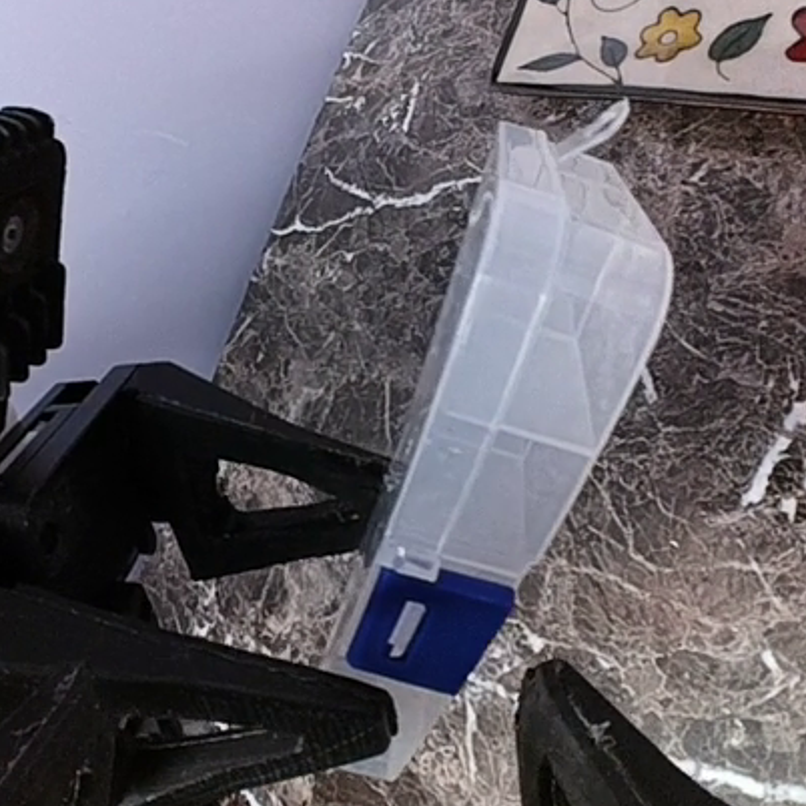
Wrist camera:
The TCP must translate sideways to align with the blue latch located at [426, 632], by 0.016 m right.
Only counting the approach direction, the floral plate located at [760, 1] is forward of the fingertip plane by 0.192 m.
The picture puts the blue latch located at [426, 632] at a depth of 0.095 m.
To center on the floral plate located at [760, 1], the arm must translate right.
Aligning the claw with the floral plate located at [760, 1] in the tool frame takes 0.181 m right and 0.125 m up.
